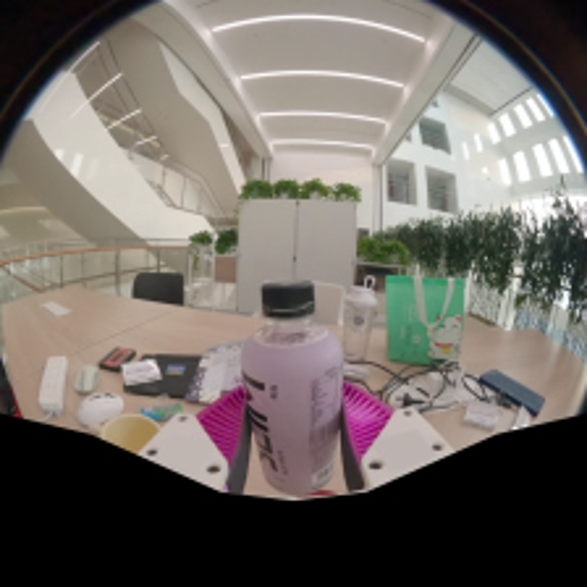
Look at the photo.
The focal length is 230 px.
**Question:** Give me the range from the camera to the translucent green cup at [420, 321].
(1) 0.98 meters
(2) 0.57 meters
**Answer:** 2

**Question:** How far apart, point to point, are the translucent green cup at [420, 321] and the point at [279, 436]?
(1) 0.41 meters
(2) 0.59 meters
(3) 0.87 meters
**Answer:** 2

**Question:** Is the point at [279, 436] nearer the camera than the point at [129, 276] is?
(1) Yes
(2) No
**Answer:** 1

